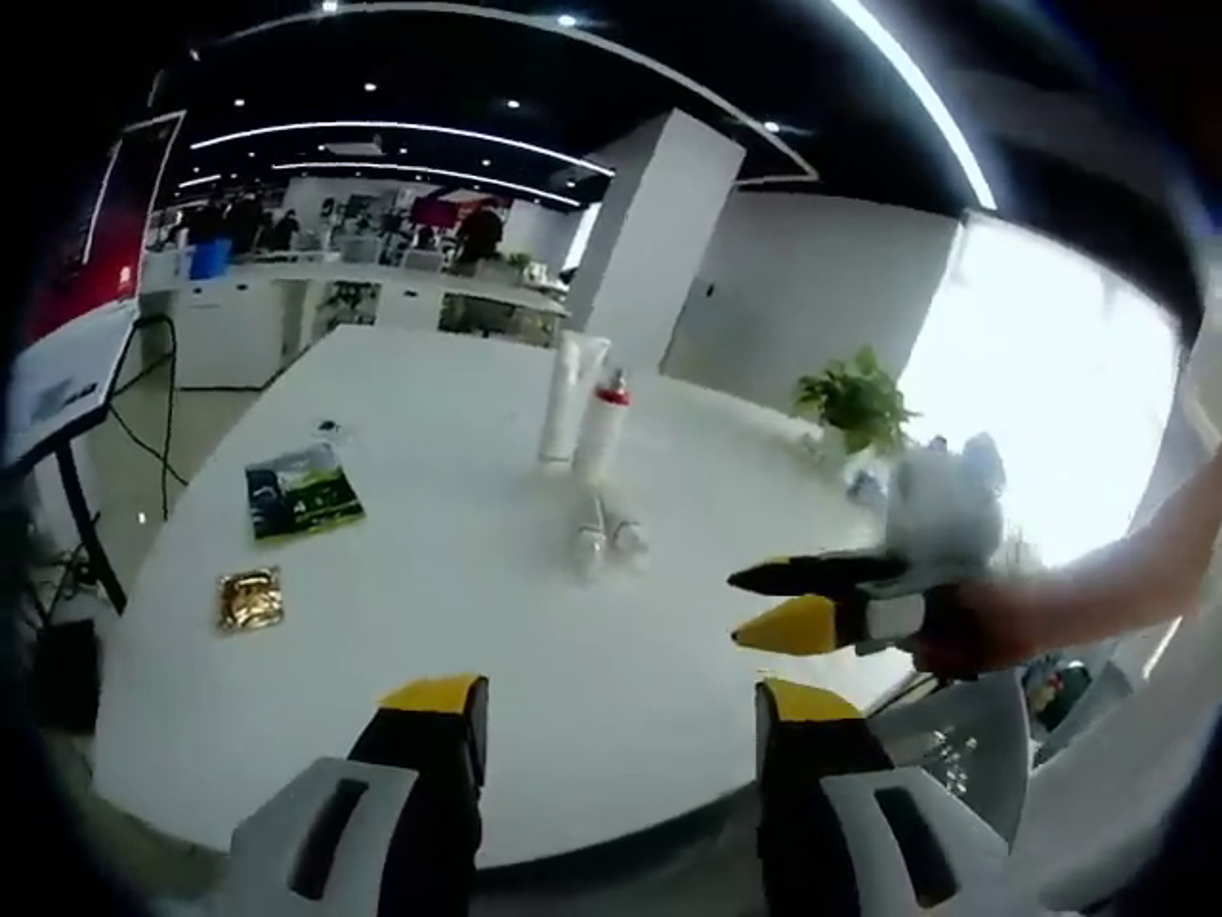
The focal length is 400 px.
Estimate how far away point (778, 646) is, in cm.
17.1
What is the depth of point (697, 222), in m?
2.407
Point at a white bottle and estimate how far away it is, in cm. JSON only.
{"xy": [608, 405], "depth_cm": 46.4}
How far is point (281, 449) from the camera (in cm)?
35.5
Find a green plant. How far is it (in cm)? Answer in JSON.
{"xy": [854, 396], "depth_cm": 96.1}
